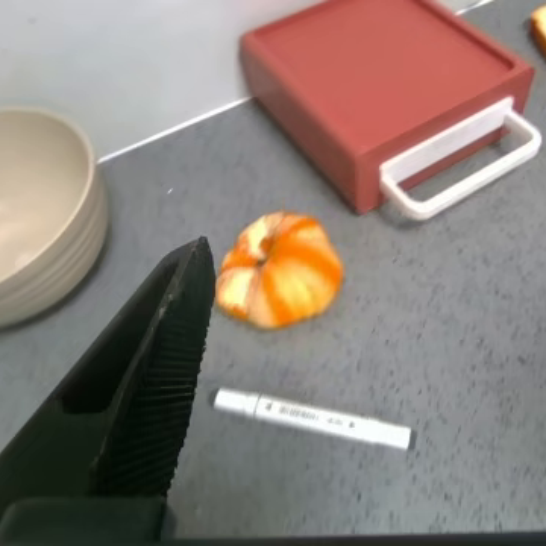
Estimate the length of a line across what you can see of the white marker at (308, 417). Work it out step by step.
Real size ≈ 14.5 cm
Endpoints: (213, 397), (412, 440)
Apparent size = √((412 − 213)² + (440 − 397)²) = 204 px
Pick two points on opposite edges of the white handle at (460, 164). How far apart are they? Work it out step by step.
Real size ≈ 6.0 cm
Endpoints: (443, 131), (475, 190)
Apparent size = √((475 − 443)² + (190 − 131)²) = 67 px
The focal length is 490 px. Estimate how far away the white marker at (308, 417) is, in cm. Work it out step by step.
Depth = focal length × real size ÷ apparent size = 490 × 14.5 ÷ 204 = 34.8 cm
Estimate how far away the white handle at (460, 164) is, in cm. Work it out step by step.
Depth = focal length × real size ÷ apparent size = 490 × 6.0 ÷ 67 = 43.9 cm
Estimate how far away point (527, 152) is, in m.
0.43
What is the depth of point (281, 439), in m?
0.35
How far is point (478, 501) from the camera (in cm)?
32.3
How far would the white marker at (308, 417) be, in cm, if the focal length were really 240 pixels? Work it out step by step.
Depth = focal length × real size ÷ apparent size = 240 × 14.5 ÷ 204 = 17.1 cm
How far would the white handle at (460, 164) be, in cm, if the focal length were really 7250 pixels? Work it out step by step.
Depth = focal length × real size ÷ apparent size = 7250 × 6.0 ÷ 67 = 649.3 cm
